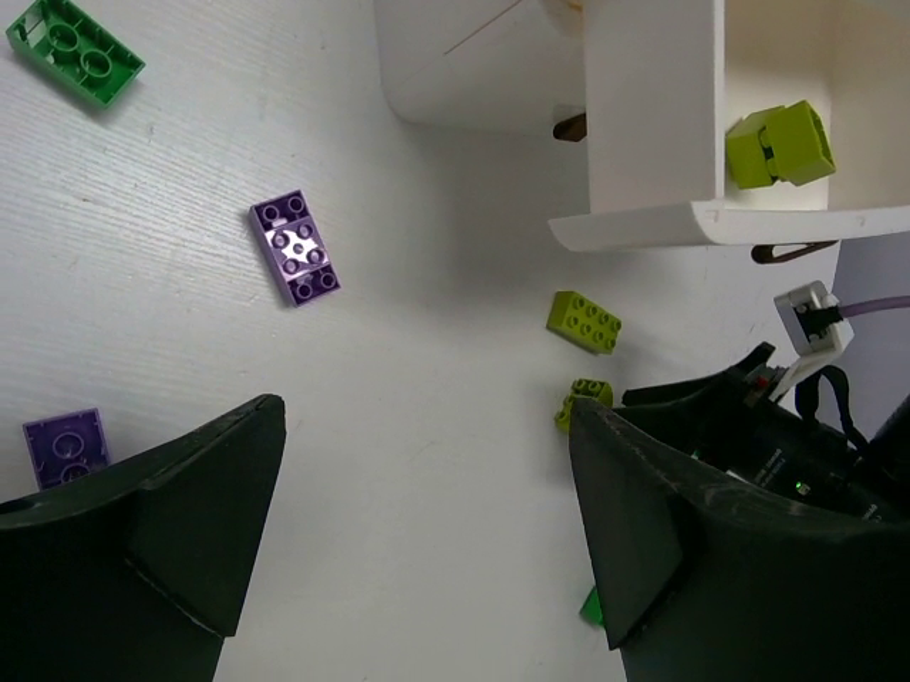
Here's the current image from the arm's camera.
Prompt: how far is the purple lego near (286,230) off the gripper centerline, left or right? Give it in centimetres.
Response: The horizontal offset in the image from the tool tip to the purple lego near (286,230) is 8.9 centimetres to the left.

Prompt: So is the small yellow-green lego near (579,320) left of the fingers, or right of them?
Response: In the photo, the small yellow-green lego near (579,320) is found to the right of the gripper.

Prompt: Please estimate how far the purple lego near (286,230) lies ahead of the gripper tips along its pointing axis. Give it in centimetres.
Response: Looking down the gripper's axis, the fingertips are behind the purple lego near (286,230) by 17.8 centimetres.

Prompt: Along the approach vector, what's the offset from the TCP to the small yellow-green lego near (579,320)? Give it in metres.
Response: For the fingertips to be even with the small yellow-green lego near (579,320), the arm must advance 0.223 metres.

